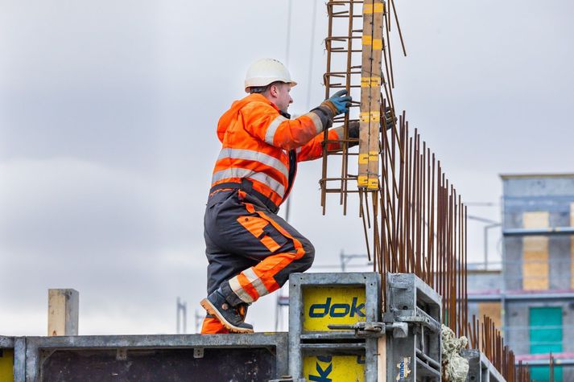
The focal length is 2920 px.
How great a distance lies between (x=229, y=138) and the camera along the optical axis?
793 inches

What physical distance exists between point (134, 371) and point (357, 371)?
168cm

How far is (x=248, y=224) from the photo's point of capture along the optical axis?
19.6 m

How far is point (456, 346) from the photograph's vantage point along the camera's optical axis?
21.2m

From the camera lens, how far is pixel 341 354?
17484 millimetres

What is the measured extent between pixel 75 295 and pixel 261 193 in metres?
4.32

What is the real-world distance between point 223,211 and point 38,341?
1.92m

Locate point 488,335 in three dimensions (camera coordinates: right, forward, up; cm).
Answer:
(206, 2986, -148)

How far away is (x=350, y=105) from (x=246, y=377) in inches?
134

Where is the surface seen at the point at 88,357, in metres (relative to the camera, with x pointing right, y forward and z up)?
(-1.26, 18.53, -1.06)

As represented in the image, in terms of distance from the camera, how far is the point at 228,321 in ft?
63.8

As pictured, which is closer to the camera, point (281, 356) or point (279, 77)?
point (281, 356)

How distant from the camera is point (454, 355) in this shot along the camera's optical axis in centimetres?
2103

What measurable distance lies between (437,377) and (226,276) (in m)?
1.76

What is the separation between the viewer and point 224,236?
65.2 feet

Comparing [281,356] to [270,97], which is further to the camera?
[270,97]

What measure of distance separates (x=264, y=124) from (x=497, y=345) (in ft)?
40.2

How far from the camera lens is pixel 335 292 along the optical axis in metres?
17.6

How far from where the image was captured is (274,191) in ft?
66.4

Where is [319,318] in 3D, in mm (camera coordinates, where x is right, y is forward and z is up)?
(193, 17547, -764)
